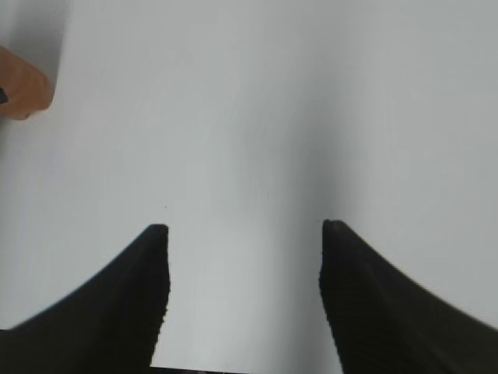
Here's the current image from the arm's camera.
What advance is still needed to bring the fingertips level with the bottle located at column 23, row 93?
28.7 cm
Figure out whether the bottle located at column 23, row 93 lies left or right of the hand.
Left
